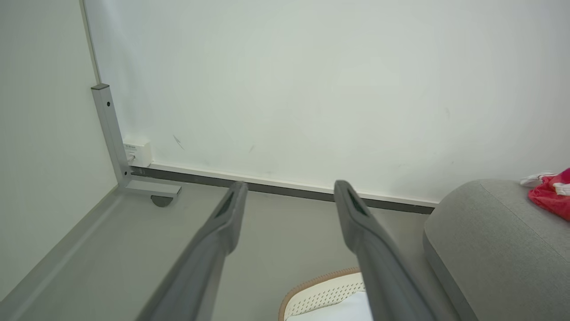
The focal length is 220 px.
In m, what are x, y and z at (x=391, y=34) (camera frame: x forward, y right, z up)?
(0.593, 0.298, 0.379)

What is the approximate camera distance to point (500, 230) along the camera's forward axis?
1.546ft

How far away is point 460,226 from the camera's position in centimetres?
56.2

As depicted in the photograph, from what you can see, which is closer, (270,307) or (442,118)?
(270,307)

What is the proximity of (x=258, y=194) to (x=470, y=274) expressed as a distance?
68.9 cm

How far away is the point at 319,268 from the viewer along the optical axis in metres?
0.643

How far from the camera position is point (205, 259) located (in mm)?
68

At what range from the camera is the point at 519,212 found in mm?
464

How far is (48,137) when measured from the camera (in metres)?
0.423

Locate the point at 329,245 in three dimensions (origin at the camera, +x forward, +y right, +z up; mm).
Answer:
(721, 149, -252)

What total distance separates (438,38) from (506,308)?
2.249ft

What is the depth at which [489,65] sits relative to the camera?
626 mm

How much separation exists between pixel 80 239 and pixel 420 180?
1.150 metres

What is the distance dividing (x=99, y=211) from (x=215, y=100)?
19.39 inches

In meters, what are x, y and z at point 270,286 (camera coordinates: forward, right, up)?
(0.572, -0.040, -0.312)

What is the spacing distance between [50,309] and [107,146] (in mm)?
408

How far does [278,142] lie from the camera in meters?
0.773

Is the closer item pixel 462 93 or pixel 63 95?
pixel 63 95

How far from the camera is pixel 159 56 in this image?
2.056 ft

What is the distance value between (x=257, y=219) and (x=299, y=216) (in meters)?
0.159
